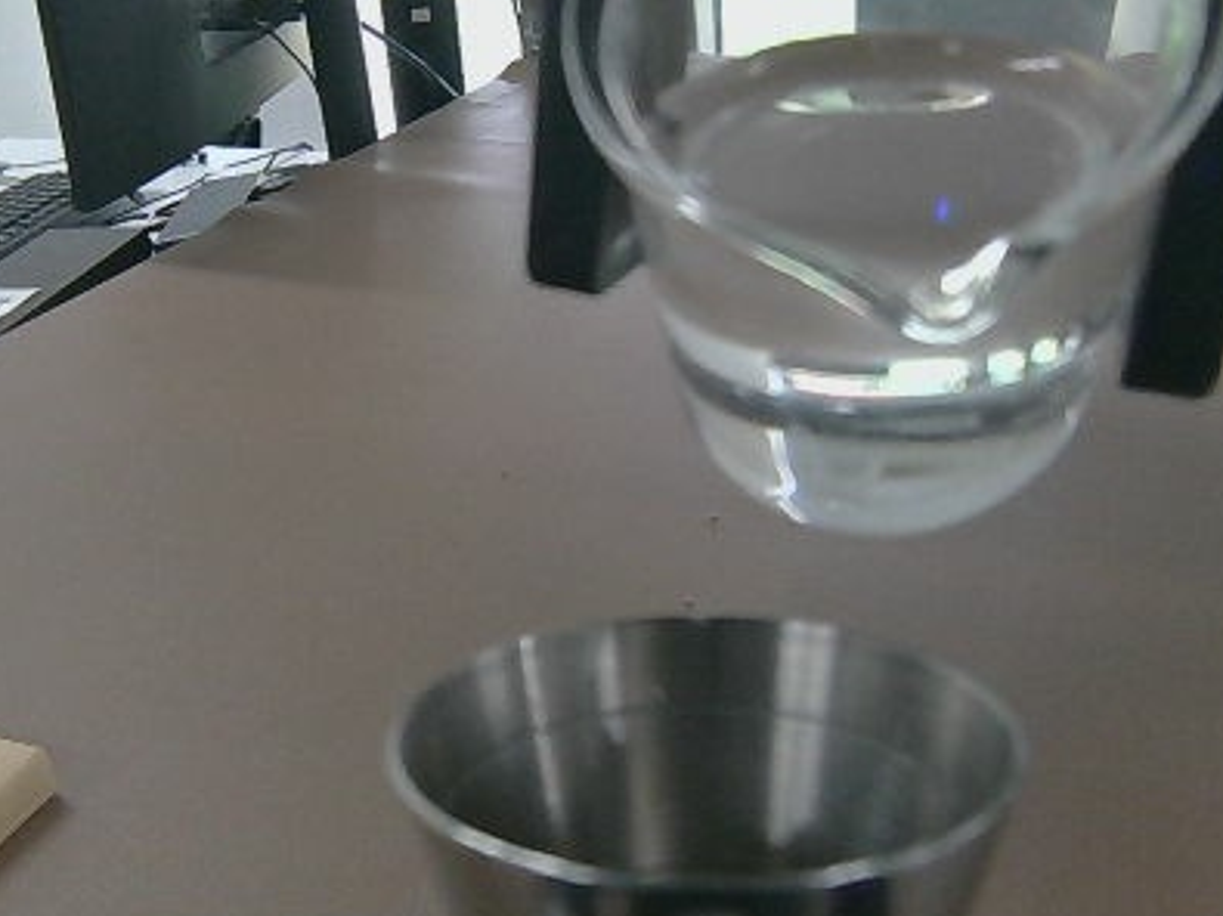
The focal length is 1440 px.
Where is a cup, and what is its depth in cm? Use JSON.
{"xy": [902, 26], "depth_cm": 13.4}
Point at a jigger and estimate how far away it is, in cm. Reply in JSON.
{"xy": [710, 830], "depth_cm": 20.5}
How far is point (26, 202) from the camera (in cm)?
131.0
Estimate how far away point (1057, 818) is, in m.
0.40
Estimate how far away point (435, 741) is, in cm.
19.7
